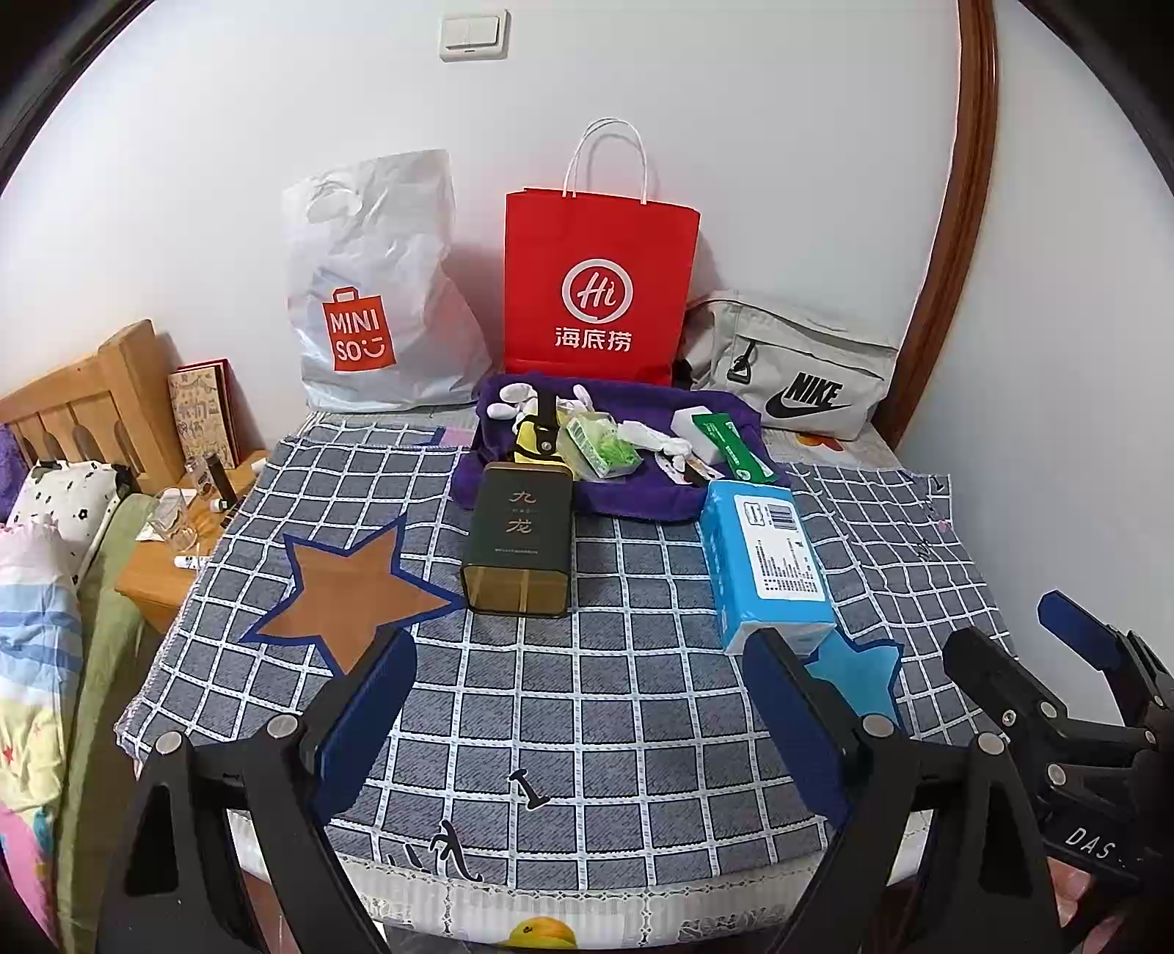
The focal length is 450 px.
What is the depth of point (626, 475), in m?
0.488
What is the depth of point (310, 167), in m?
0.426
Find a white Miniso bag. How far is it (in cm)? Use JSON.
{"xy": [365, 293], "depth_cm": 40.2}
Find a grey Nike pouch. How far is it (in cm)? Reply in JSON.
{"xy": [796, 370], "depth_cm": 55.0}
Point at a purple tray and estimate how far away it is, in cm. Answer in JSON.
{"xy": [599, 499], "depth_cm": 42.5}
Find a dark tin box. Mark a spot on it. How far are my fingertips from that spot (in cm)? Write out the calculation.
Where the fingertips would meet: at (579, 627), depth ≈ 13.1 cm
Dark tin box: at (522, 539), depth ≈ 33.2 cm
Ahead = object depth - fingertip depth = 33.2 - 13.1 = 20.1 cm
Right of the fingertips ≈ -4.3 cm
Down from the fingertips ≈ -1.3 cm
Total distance = √(ahead² + right² + down²) = √(20.1² + (-4.3)² + (-1.3)²) = 20.6 cm
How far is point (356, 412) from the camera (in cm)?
52.8
